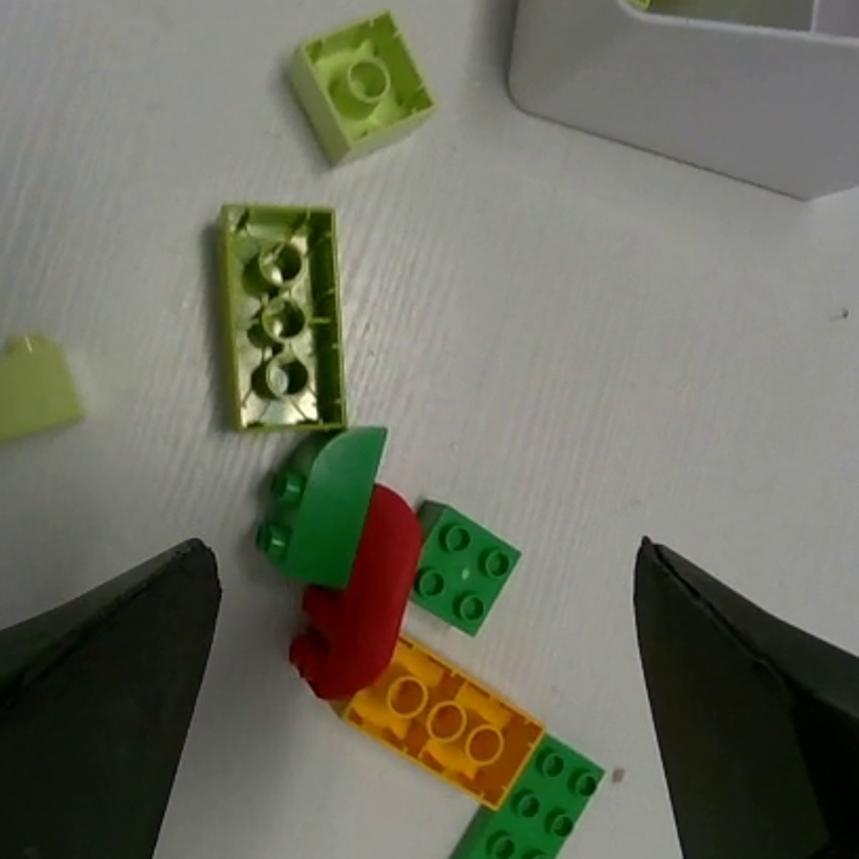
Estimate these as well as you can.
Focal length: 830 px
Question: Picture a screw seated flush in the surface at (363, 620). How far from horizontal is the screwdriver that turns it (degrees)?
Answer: 76

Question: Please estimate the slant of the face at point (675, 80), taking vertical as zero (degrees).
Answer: 1

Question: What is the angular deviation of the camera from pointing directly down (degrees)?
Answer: 20

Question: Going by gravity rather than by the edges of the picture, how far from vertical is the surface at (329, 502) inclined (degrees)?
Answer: 89

